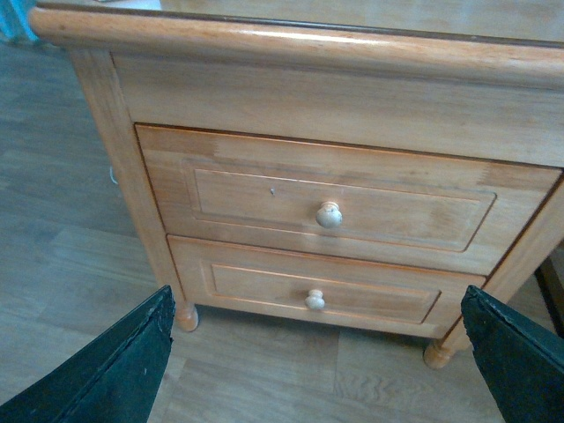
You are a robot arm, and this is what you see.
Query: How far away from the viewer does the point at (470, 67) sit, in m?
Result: Around 0.224 metres
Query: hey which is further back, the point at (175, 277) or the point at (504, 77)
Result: The point at (175, 277)
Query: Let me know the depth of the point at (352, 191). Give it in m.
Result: Around 0.327 metres
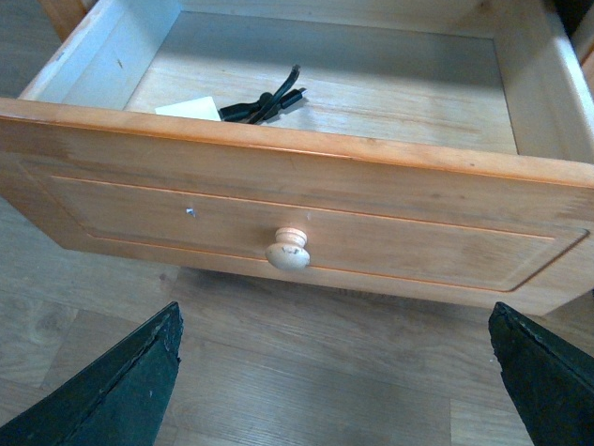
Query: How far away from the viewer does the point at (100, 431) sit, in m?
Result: Around 0.065 metres
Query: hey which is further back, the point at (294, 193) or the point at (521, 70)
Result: The point at (521, 70)
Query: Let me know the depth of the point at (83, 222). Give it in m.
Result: Around 0.249 metres
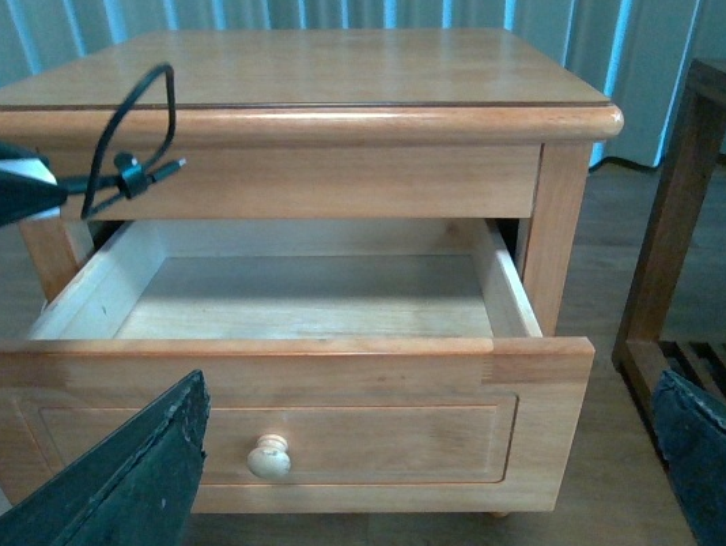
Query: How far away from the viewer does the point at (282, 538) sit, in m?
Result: Around 0.636 metres
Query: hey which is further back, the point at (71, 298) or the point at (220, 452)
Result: The point at (71, 298)
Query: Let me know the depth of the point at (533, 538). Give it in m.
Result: Around 0.622 metres
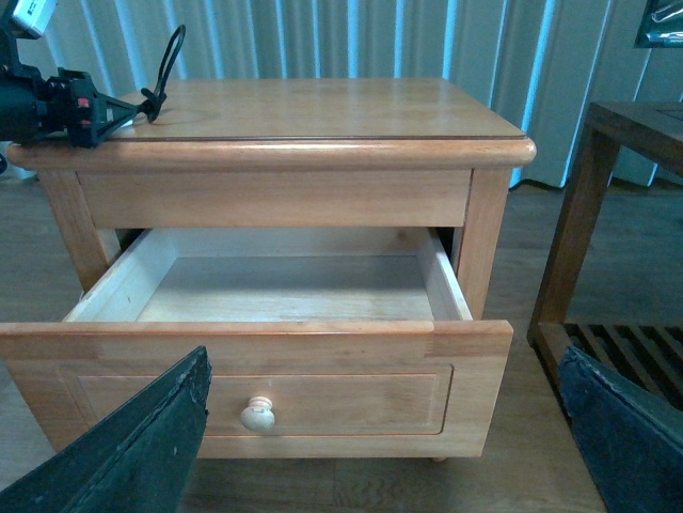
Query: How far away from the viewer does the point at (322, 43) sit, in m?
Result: Around 1.386 metres
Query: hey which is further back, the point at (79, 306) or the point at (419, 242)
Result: The point at (419, 242)
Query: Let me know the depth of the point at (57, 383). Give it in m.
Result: Around 0.322 metres
